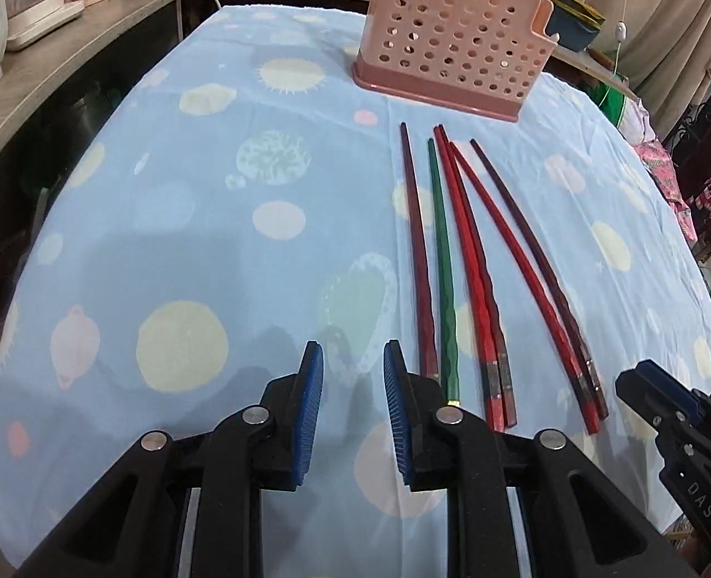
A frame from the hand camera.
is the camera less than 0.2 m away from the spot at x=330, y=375 Yes
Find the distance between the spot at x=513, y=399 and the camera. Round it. Approx. 0.16 m
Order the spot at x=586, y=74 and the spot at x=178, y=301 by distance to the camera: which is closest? The spot at x=178, y=301
